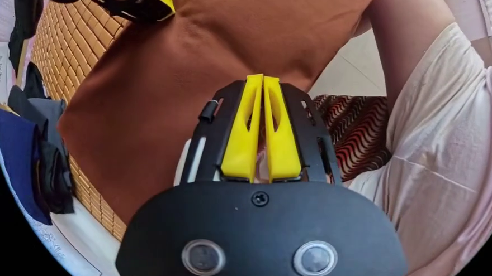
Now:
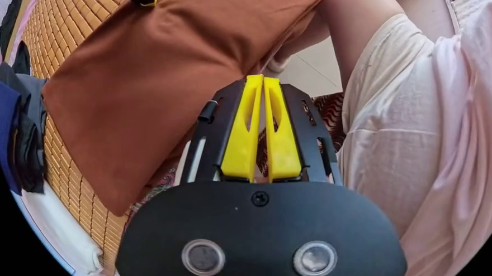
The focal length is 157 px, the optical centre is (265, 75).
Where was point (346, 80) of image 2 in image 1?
[395, 94]
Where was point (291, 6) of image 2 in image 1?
[345, 11]
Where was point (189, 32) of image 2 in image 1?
[225, 51]
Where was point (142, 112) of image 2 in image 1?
[179, 153]
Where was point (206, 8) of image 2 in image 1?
[242, 17]
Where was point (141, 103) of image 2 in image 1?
[176, 144]
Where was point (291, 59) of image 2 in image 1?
hidden
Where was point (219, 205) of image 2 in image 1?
on the gripper
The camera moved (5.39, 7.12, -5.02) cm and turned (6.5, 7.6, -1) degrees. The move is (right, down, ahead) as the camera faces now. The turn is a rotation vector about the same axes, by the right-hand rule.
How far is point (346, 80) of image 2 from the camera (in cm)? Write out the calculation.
In image 1: (395, 94)
Lens distortion: too large to triangulate
Estimated depth ≈ 39.7 cm
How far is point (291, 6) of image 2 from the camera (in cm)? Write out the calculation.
In image 1: (345, 11)
Lens distortion: too large to triangulate
Estimated depth ≈ 33.1 cm
